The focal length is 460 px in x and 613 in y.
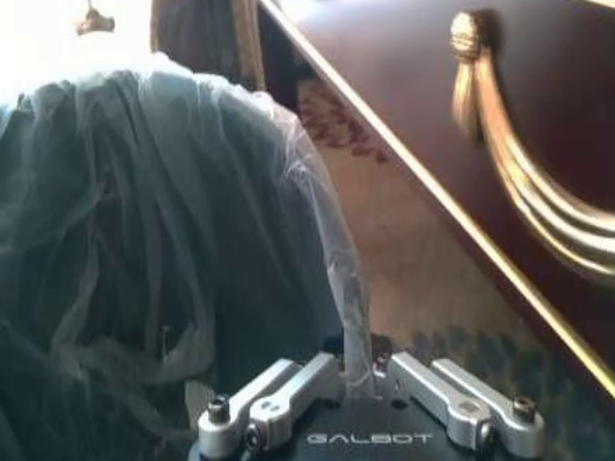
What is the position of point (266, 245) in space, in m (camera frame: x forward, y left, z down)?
(0.234, 0.021, 0.005)

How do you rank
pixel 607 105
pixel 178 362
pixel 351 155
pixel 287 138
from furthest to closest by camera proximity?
pixel 351 155 > pixel 178 362 > pixel 287 138 > pixel 607 105

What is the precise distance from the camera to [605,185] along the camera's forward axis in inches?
5.59

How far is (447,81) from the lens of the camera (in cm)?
21.7

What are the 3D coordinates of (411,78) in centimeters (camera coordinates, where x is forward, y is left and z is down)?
(25.5, -5.9, -6.5)

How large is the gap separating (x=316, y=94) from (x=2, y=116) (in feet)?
3.385

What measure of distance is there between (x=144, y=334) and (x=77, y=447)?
5.1 centimetres

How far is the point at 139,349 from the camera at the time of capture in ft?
0.823

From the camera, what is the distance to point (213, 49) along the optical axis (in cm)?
113.0

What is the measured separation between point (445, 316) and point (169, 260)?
0.472 meters

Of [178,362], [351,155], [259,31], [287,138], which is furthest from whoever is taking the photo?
[351,155]

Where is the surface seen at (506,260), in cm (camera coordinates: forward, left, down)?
(20.0, -8.9, 1.0)

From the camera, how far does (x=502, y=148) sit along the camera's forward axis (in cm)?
18.3

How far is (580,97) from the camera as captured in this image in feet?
0.480

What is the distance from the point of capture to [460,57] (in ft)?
0.634

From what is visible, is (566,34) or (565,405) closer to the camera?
(566,34)

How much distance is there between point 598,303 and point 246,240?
156 millimetres

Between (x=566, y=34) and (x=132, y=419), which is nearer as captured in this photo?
(x=566, y=34)

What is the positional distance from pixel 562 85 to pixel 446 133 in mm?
78

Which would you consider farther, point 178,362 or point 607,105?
point 178,362

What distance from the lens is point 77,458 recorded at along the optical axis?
0.241m

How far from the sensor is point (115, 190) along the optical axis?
9.08 inches

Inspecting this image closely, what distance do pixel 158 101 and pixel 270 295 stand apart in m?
0.091
